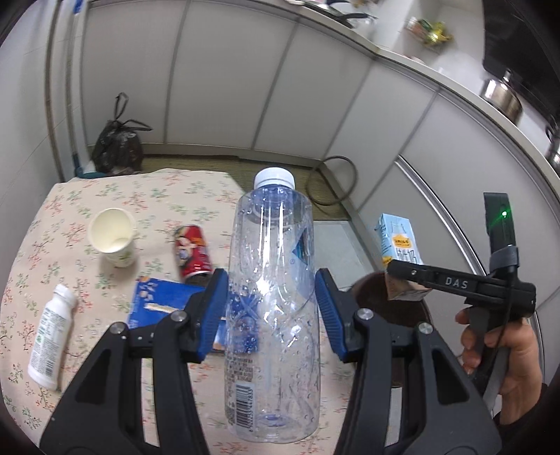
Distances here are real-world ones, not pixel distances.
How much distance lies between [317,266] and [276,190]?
67.4cm

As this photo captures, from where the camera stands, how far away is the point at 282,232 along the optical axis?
0.109 meters

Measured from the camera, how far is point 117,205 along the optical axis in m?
0.342

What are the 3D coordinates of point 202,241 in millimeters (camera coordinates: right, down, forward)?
(-103, 32, 315)

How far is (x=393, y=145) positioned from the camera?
27.17 inches

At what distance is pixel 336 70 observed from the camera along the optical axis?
28.53 inches

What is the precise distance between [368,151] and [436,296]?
0.631 metres

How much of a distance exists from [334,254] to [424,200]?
0.401 meters

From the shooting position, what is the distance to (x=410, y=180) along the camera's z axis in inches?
24.95

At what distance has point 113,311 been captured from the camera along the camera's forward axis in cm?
23.0

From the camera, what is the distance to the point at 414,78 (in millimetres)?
539

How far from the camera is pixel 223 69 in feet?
2.089

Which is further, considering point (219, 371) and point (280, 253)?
point (219, 371)

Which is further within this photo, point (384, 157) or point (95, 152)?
point (384, 157)

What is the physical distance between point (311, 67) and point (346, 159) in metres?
0.446

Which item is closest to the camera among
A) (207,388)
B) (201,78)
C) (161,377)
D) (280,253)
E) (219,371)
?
(161,377)

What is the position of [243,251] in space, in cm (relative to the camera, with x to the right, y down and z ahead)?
(-1.4, 1.6, 10.9)
